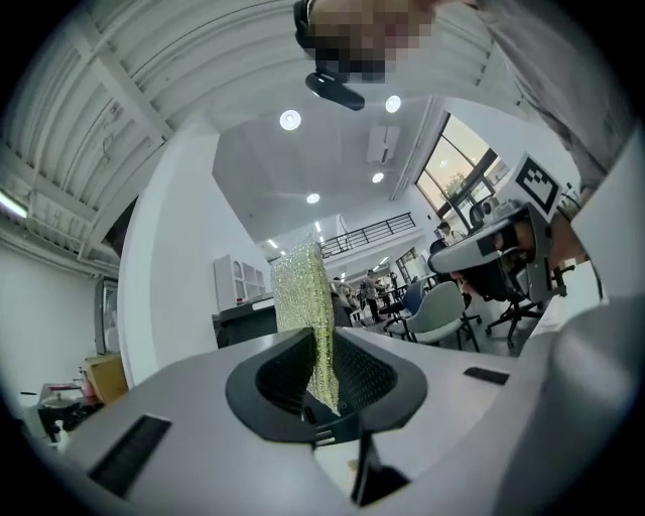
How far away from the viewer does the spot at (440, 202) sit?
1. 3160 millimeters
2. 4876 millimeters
2. 4876 millimeters

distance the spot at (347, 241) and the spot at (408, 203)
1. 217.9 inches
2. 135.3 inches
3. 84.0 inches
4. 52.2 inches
2. 135.3 inches

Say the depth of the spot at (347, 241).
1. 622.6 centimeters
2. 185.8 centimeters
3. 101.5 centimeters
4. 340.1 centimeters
1. 622.6 centimeters

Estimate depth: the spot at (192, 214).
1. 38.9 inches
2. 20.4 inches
2. 20.4 inches

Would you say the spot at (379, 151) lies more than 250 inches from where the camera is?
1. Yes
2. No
2. No

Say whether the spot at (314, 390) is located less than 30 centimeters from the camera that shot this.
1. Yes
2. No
1. Yes

